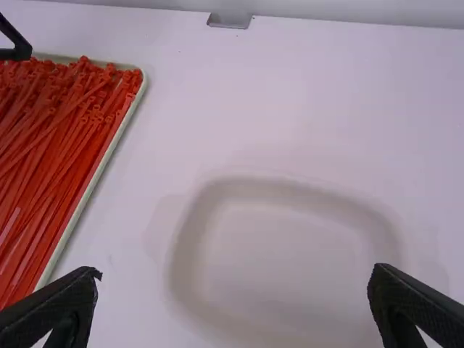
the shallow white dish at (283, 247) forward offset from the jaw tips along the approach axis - 0.141m
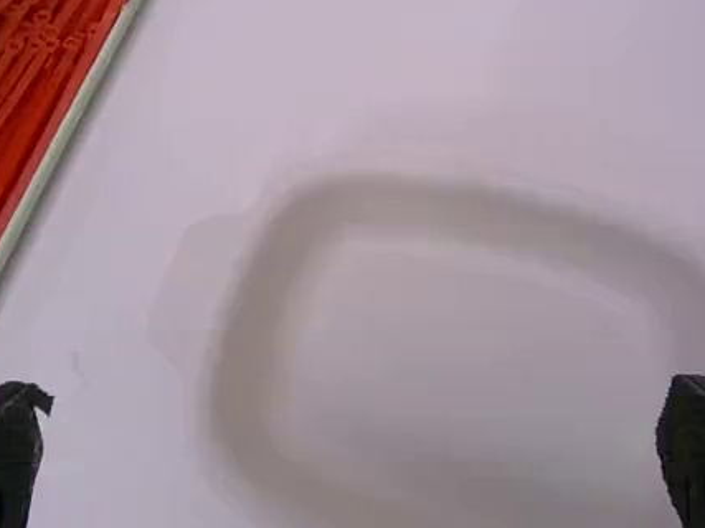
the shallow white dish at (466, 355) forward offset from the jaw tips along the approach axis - 0.134m
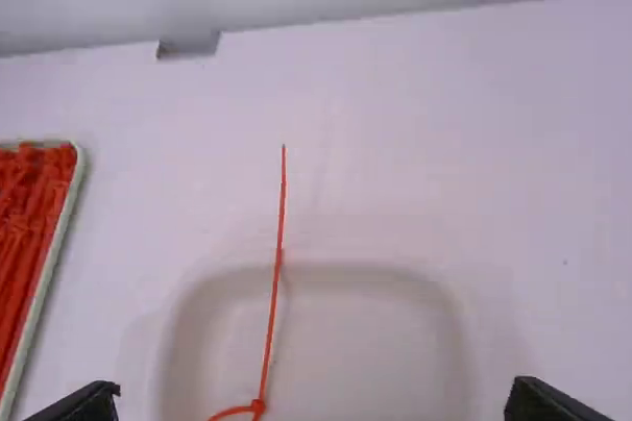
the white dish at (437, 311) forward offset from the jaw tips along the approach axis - 0.149m
